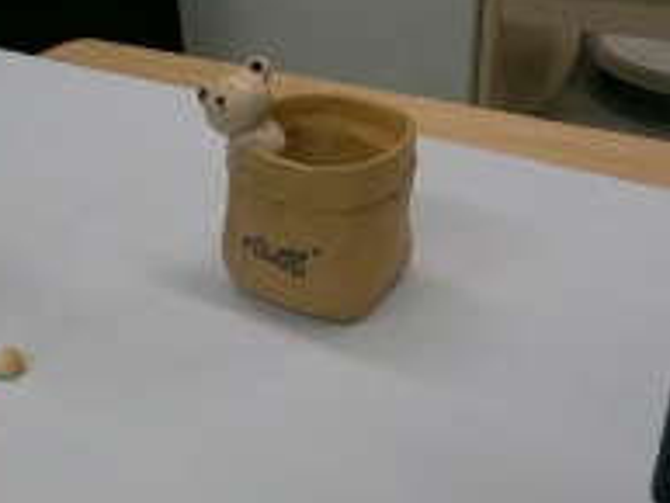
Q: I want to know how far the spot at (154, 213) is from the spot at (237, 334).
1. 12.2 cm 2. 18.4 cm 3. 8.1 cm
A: 1
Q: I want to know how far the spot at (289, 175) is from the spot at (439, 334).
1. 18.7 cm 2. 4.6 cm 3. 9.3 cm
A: 3
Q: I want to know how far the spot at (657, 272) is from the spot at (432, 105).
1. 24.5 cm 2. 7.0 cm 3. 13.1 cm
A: 1
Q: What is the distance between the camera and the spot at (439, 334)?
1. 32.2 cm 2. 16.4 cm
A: 1
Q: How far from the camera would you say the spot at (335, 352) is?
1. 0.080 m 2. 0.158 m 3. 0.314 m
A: 3
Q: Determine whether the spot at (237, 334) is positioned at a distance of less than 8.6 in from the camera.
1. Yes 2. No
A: 2
